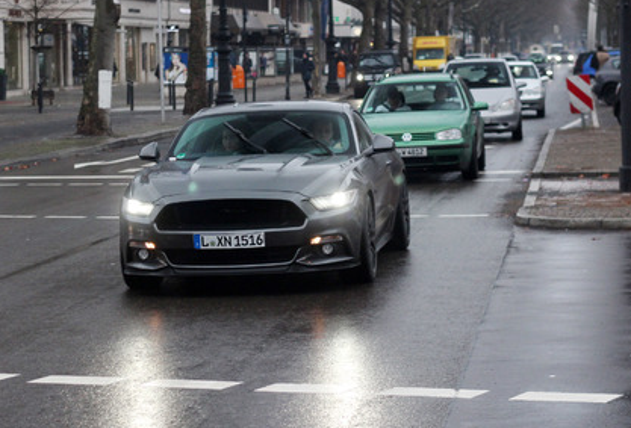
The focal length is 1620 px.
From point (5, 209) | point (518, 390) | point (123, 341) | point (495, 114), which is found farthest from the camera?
point (495, 114)

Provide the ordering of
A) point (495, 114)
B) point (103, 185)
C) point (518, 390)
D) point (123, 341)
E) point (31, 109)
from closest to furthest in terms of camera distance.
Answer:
point (518, 390), point (123, 341), point (103, 185), point (495, 114), point (31, 109)

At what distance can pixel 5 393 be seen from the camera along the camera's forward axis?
8.54m

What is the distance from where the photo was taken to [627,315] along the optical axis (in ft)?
36.2

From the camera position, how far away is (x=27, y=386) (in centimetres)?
874

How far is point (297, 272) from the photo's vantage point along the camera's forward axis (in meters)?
12.5

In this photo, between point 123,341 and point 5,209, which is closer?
point 123,341

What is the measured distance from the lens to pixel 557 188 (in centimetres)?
2103

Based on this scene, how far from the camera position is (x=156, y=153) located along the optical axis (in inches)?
551

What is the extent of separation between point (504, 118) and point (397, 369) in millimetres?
25316

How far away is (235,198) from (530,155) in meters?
18.3

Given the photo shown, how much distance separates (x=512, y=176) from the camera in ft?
80.0

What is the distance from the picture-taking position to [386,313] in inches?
445

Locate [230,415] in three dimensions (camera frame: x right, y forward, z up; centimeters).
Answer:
(-41, 790, -98)

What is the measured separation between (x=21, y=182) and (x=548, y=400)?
1813cm

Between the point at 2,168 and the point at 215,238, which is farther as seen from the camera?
the point at 2,168

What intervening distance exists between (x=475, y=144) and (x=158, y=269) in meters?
12.4

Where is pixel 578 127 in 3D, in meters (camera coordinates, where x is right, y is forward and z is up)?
(6.08, 37.74, 2.00)

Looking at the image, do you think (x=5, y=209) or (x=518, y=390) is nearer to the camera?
(x=518, y=390)

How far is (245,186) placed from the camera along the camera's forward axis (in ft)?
39.9

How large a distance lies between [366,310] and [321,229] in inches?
34.4

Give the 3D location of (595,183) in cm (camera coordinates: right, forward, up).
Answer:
(368, 2149, 40)

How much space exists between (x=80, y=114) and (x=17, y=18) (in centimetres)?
4206
